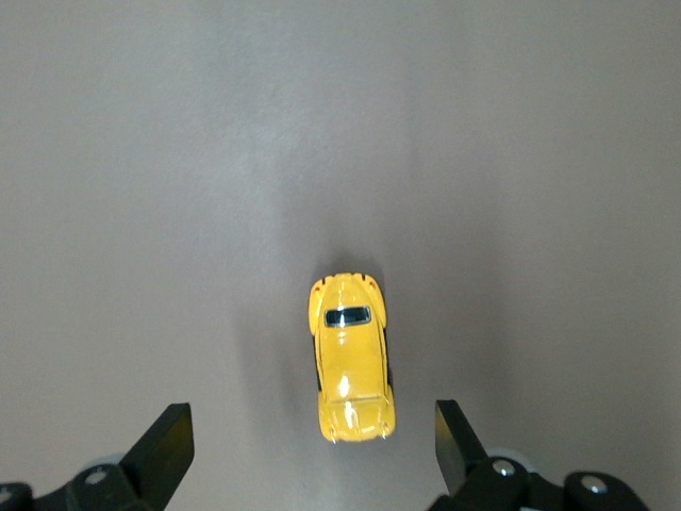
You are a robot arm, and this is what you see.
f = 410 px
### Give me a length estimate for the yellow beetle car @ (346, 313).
101 millimetres.

